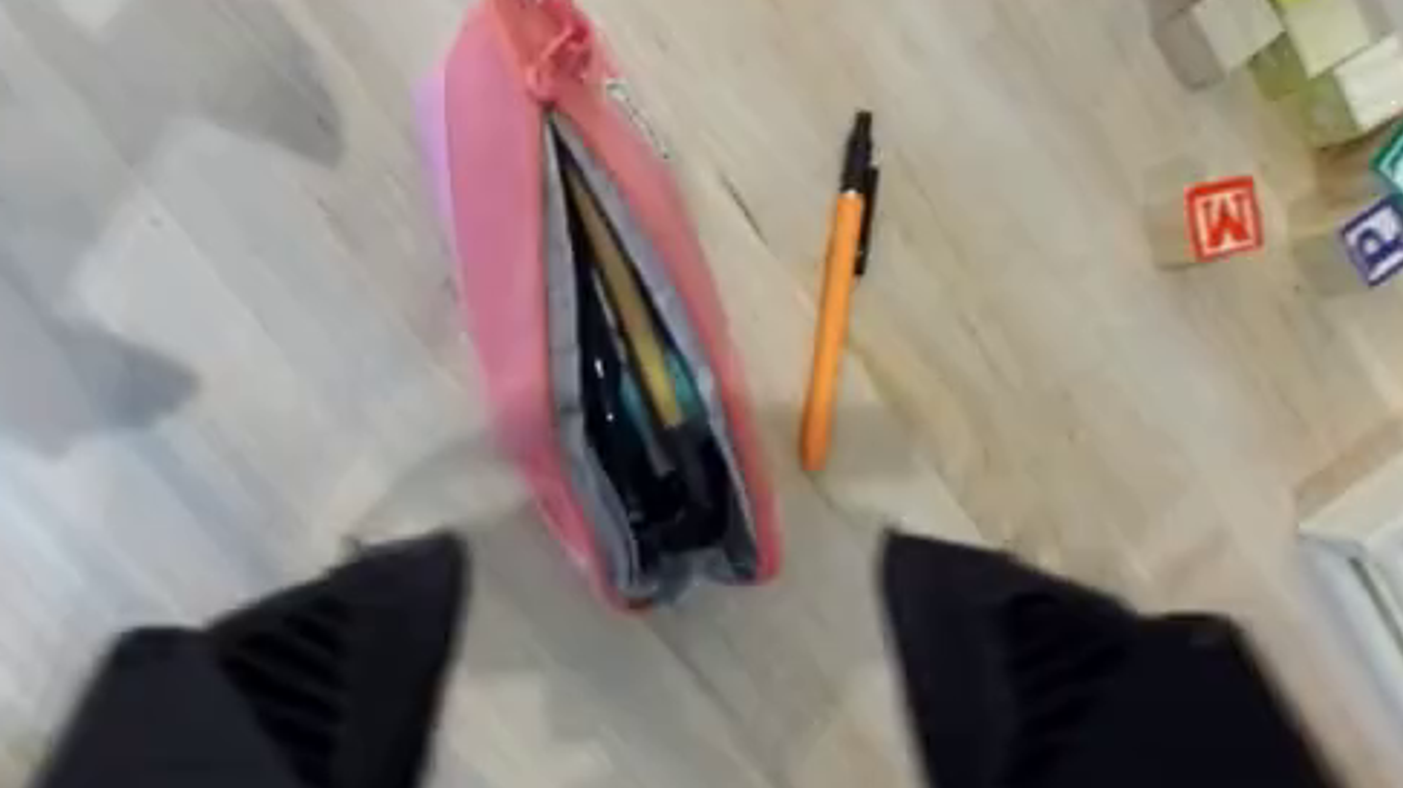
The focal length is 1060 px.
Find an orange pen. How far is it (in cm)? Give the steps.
Pixel: (847, 249)
Edges: (813, 472), (870, 113)
Size in pixels = sqrt((870 - 813)**2 + (472 - 113)**2) = 363 px
Physical size ~ 14.6 cm
Depth = focal length * physical size / size in pixels = 1060 * 14.6 / 363 = 42.6 cm
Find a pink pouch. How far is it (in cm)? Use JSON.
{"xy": [616, 394], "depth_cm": 39.7}
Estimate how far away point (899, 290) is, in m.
0.44
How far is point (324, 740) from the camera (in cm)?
13.4
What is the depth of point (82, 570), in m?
0.41
